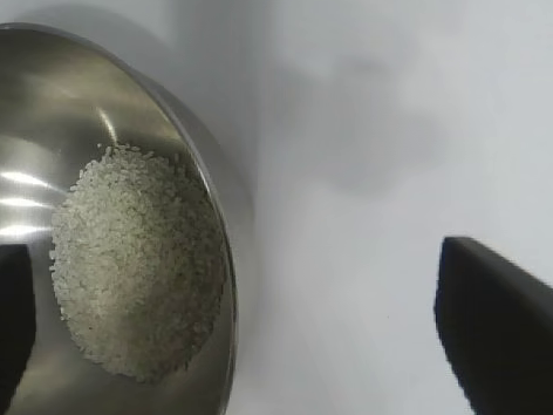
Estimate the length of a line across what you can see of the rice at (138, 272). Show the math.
Physical span ≈ 11.3 cm
Endpoints: (138, 149), (138, 380)
Span in pixels = 380 − 149 = 231 px
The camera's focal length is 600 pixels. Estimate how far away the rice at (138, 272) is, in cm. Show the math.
Depth = focal length × physical span ÷ span in pixels = 600 × 11.3 ÷ 231 = 29.4 cm
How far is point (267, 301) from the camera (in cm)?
28.2
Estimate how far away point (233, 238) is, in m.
0.21
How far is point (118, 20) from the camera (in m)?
0.32
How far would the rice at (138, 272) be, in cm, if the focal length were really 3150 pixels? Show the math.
Depth = focal length × physical span ÷ span in pixels = 3150 × 11.3 ÷ 231 = 154.1 cm
